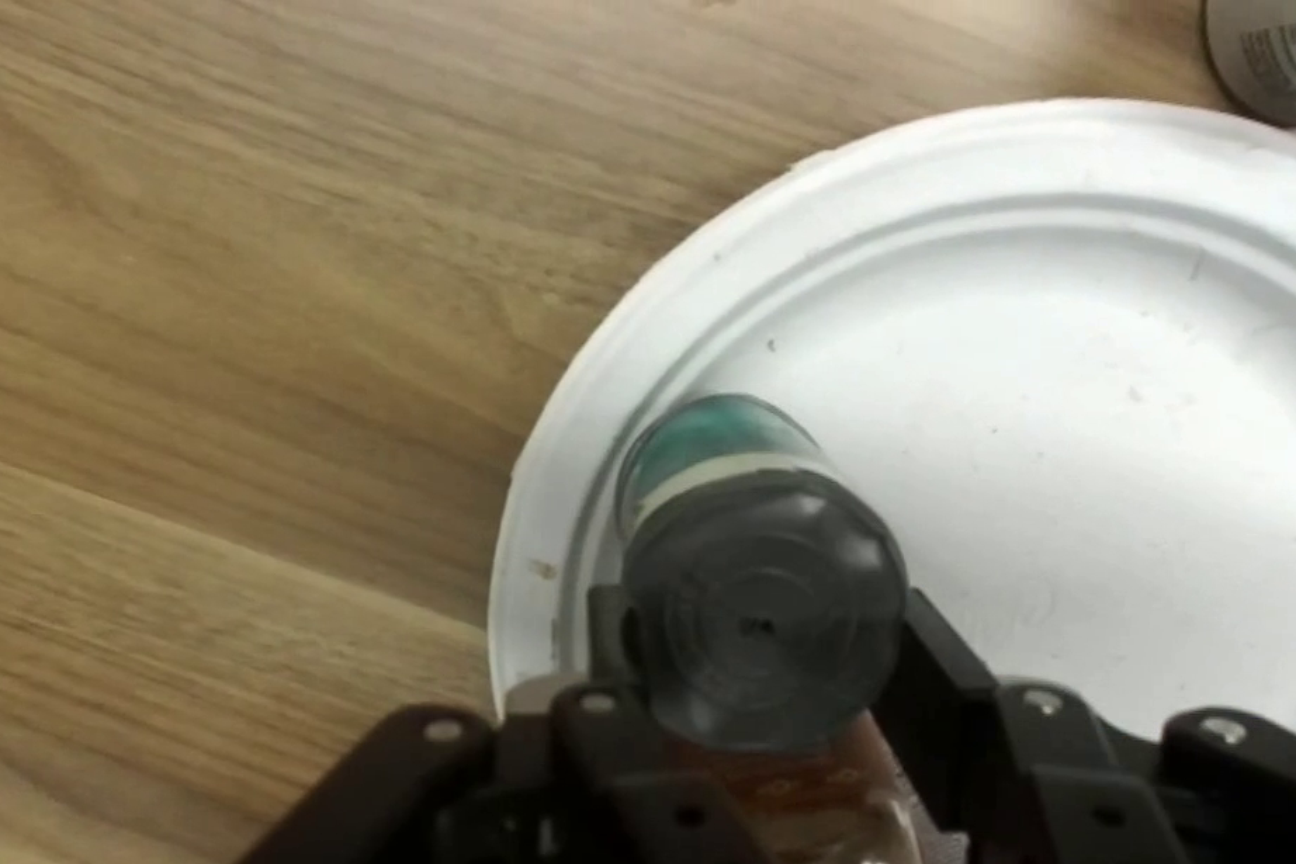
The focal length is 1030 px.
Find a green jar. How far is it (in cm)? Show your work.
Pixel: (756, 578)
Endpoints: (620, 571), (906, 576)
Size in pixels = sqrt((906 - 620)^2 + (576 - 571)^2) = 286 px
True size ≈ 4.2 cm
Depth = focal length * true size / size in pixels = 1030 * 4.2 / 286 = 15.1 cm
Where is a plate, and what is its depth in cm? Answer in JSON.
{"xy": [1158, 423], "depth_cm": 21.7}
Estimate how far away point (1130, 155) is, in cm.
18.2
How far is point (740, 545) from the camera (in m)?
0.149
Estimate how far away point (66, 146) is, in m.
0.212
